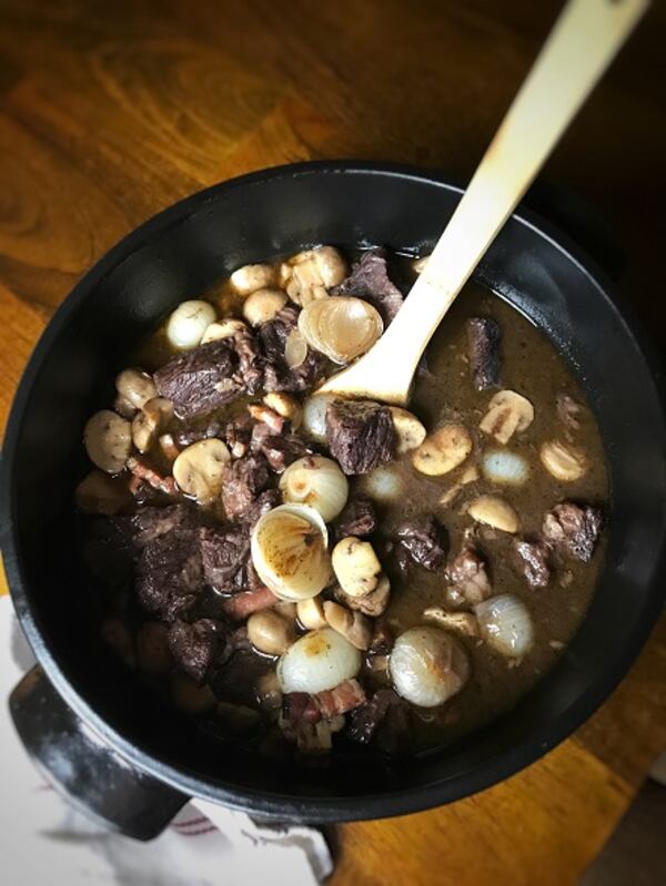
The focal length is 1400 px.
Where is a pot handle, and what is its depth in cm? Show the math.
Pixel: (89, 764)
Edge pixels: (13, 693), (160, 831)
Apparent size = √((160 − 13)² + (831 − 693)²) = 202 px
True size ≈ 7.7 cm
Depth = focal length × true size / apparent size = 1400 × 7.7 / 202 = 53.4 cm
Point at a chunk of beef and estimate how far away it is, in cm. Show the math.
Pixel: (170, 573)
Edge pixels: (161, 617), (180, 529)
Apparent size = √((180 − 161)² + (617 − 529)²) = 90 px
True size ≈ 3.7 cm
Depth = focal length × true size / apparent size = 1400 × 3.7 / 90 = 57.6 cm
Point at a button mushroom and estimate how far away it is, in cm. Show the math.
Pixel: (312, 274)
Edge pixels: (286, 289), (342, 257)
Apparent size = √((342 − 286)² + (289 − 257)²) = 64 px
True size ≈ 2.9 cm
Depth = focal length × true size / apparent size = 1400 × 2.9 / 64 = 63.4 cm
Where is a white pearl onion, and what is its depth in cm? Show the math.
Pixel: (318, 662)
Edge pixels: (278, 676), (356, 649)
Apparent size = √((356 − 278)² + (676 − 649)²) = 83 px
True size ≈ 3.4 cm
Depth = focal length × true size / apparent size = 1400 × 3.4 / 83 = 57.3 cm
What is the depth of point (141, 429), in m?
0.606
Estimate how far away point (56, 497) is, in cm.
59.3
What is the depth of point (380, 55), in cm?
69.1
